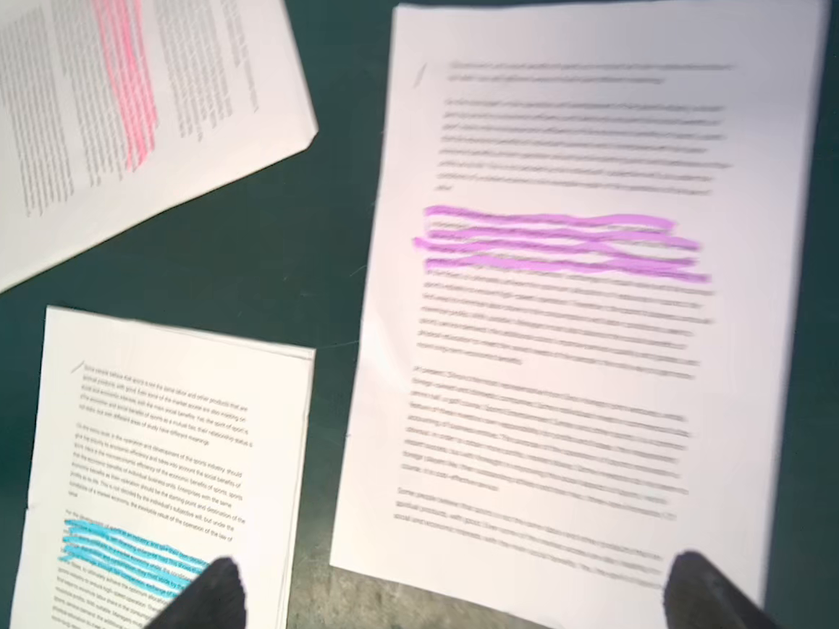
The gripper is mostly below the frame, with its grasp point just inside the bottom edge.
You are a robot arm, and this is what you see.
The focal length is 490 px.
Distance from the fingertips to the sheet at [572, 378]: 17 cm.
